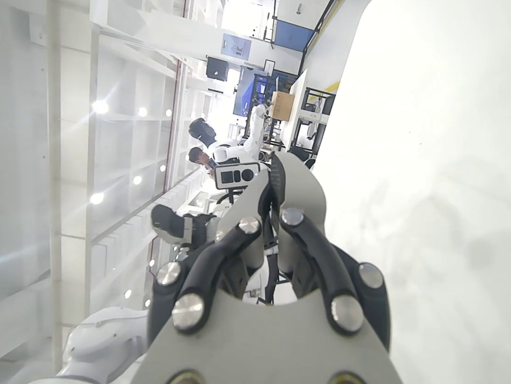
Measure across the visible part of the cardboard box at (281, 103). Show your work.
Physical size: about 23.4 cm
Opposite edges: (278, 119), (284, 92)
Apparent size = sqrt((284 - 278)^2 + (119 - 92)^2) = 28 px
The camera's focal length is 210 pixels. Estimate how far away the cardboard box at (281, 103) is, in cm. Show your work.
Depth = focal length * physical size / apparent size = 210 * 23.4 / 28 = 175.5 cm
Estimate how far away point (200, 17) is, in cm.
468.9
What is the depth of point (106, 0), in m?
2.444
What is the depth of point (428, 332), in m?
0.185
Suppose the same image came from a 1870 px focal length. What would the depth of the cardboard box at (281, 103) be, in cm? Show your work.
Depth = focal length * physical size / apparent size = 1870 * 23.4 / 28 = 1562.8 cm
